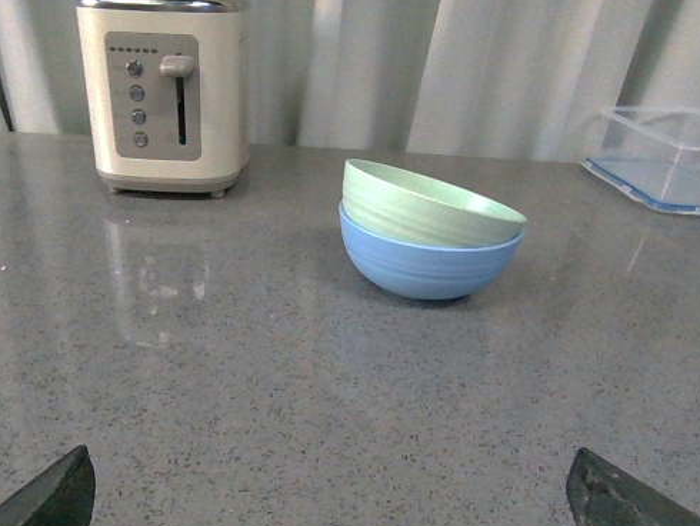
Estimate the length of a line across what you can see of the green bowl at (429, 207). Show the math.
Physical size ≈ 12.1 cm
Opposite edges: (343, 187), (511, 238)
Size in pixels = √((511 - 343)² + (238 - 187)²) = 176 px
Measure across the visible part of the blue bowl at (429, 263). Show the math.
Physical size ≈ 11.1 cm
Opposite edges: (346, 247), (503, 269)
Size in pixels = √((503 - 346)² + (269 - 247)²) = 159 px
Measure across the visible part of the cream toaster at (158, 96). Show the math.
Physical size ≈ 15.0 cm
Opposite edges: (87, 96), (246, 96)
Size in pixels = 246 - 87 = 159 px
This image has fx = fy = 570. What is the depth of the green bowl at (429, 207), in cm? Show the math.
Depth = focal length · physical size / size in pixels = 570 · 12.1 / 176 = 39.2 cm
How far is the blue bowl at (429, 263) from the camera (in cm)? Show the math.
Depth = focal length · physical size / size in pixels = 570 · 11.1 / 159 = 39.8 cm
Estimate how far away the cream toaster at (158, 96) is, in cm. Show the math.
Depth = focal length · physical size / size in pixels = 570 · 15.0 / 159 = 53.8 cm
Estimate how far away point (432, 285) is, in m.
0.39
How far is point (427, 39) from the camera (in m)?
0.73
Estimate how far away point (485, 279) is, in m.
0.40
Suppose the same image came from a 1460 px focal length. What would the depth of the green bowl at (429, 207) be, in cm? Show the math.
Depth = focal length · physical size / size in pixels = 1460 · 12.1 / 176 = 100.4 cm
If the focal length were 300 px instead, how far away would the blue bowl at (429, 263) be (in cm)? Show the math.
Depth = focal length · physical size / size in pixels = 300 · 11.1 / 159 = 20.9 cm
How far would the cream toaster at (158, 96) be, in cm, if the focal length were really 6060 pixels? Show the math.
Depth = focal length · physical size / size in pixels = 6060 · 15.0 / 159 = 571.7 cm
